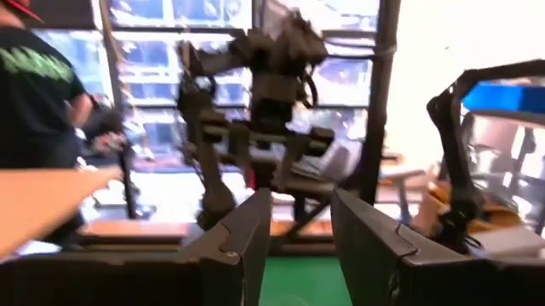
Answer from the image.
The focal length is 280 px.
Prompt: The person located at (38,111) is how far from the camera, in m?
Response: 1.183 m.

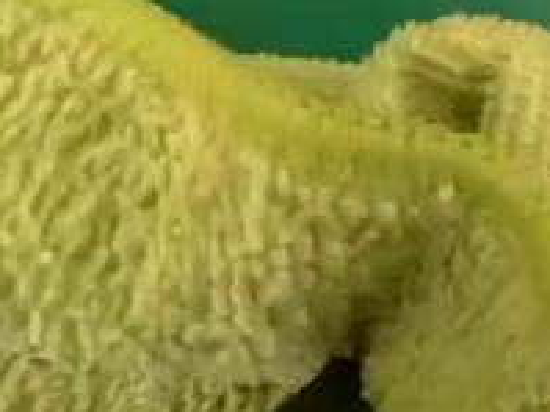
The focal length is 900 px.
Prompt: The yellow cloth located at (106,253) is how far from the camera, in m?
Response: 0.094 m.

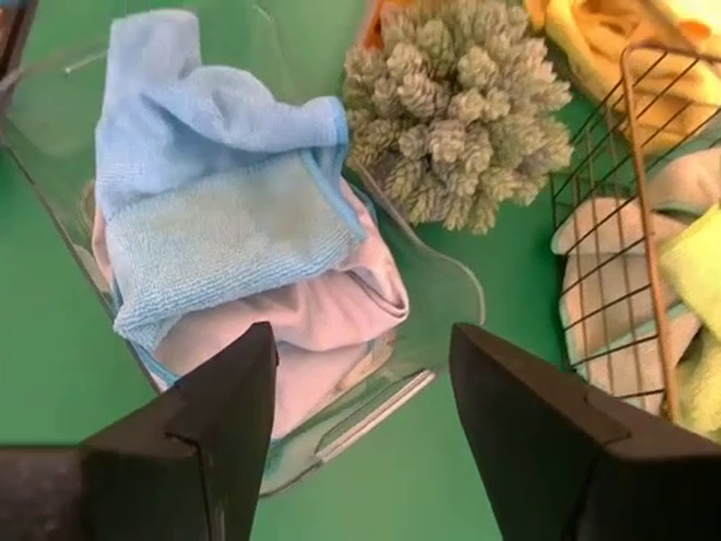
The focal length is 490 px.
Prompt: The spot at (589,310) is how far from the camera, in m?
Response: 0.374 m.

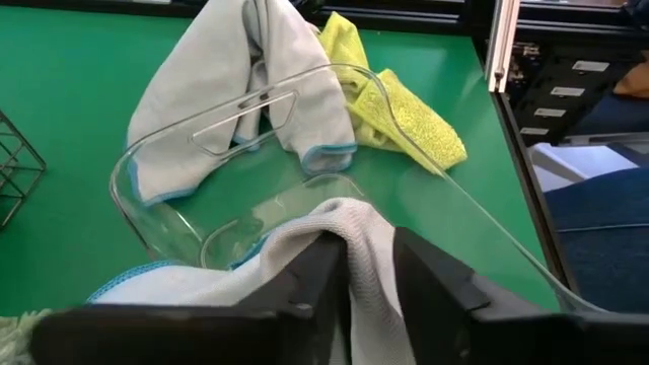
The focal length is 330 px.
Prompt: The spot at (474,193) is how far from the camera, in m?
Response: 0.306 m.

